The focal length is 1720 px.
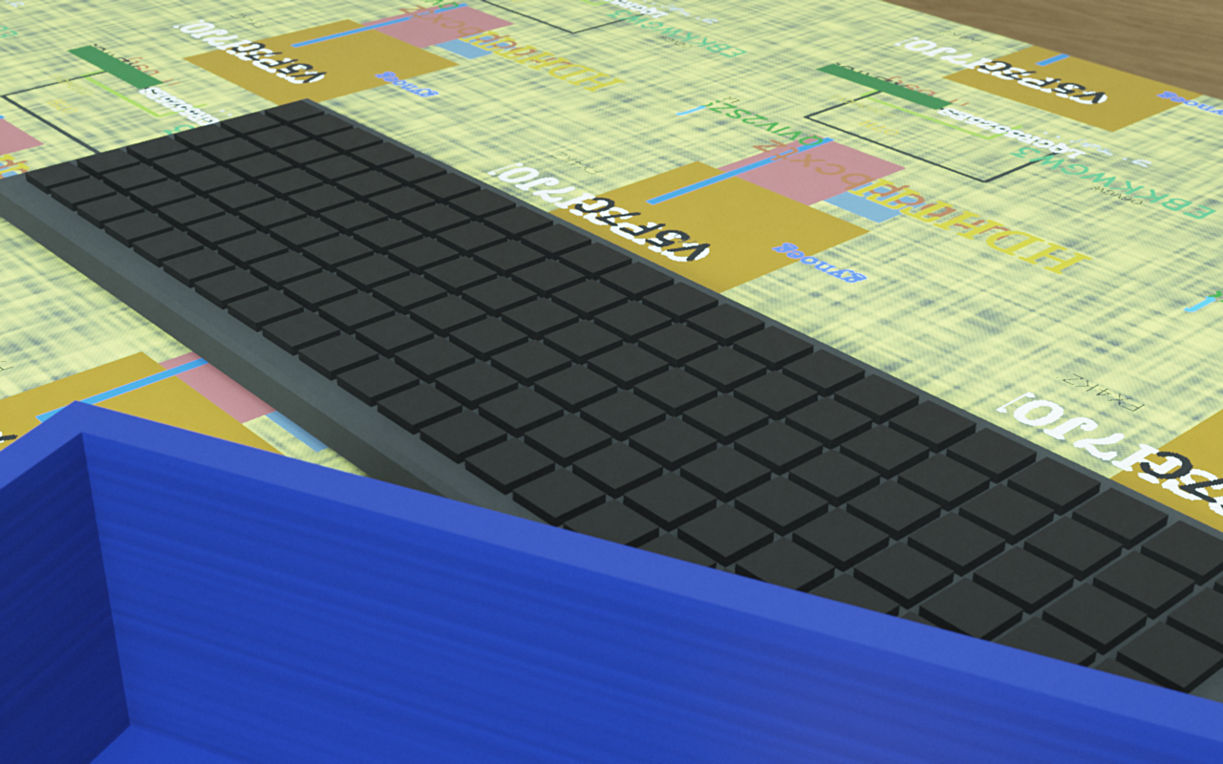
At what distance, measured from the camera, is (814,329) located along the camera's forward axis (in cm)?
53.0

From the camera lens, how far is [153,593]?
34.1 centimetres

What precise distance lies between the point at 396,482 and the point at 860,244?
0.21 m

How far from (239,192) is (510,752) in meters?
0.31

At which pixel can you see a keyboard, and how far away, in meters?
(613,392), 0.464 meters

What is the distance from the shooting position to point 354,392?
46.3 cm

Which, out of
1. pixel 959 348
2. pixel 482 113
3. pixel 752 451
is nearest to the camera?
pixel 752 451

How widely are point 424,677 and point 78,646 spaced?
0.244 ft

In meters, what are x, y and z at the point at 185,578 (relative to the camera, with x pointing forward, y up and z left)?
(0.334, -0.038, 0.083)

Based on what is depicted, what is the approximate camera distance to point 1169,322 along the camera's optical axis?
1.760 feet

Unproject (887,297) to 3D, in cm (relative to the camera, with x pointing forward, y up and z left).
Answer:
(55.0, 2.7, -8.8)

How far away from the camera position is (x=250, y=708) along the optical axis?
344 millimetres

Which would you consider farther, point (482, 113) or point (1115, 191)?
point (482, 113)

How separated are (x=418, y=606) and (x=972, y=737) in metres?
0.10

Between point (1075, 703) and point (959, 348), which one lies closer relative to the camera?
point (1075, 703)

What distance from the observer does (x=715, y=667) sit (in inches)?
11.33

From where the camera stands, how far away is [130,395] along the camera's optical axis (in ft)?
1.61

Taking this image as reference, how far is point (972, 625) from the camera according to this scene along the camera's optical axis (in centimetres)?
37.3
